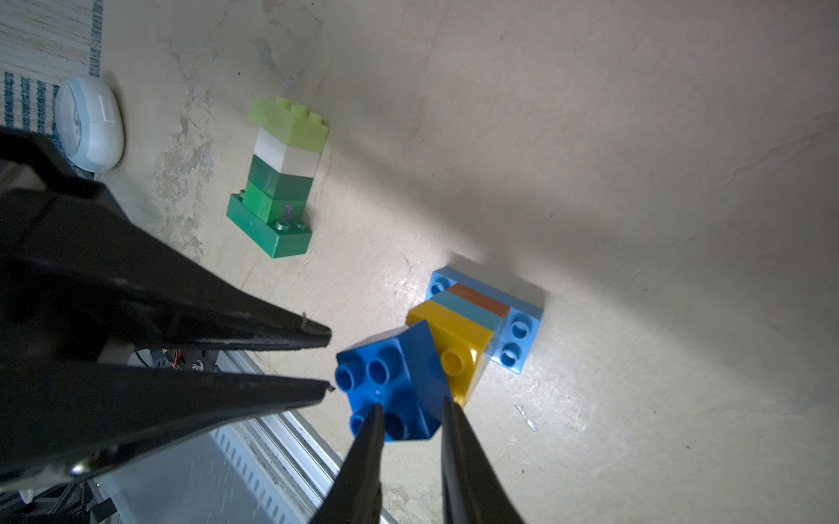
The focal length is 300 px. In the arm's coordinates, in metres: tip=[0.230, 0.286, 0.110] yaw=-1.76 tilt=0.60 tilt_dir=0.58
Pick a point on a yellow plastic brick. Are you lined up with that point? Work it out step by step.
Yellow plastic brick: at (454, 336)
Going straight down, the gripper lands at: (416, 427)
Error right in the picture ~ 0.006 m
Error up in the picture ~ 0.023 m
Picture right, in the arm's axes = (cos(yaw), sin(yaw)) = (cos(-1.76), sin(-1.76)) = (-0.188, -0.982)
Picture up, in the arm's axes = (-sin(yaw), cos(yaw)) = (0.982, -0.188)
Move = error right * picture right + error up * picture up = 0.006 * (-0.188, -0.982) + 0.023 * (0.982, -0.188) = (0.021, -0.010) m
New position = tip + move = (0.230, 0.286) + (0.021, -0.010) = (0.251, 0.276) m
Length of the move = sqrt(0.021**2 + (-0.010)**2) = 0.023 m
Lined up (within 0.02 m)? 0.023 >= 0.02, so no
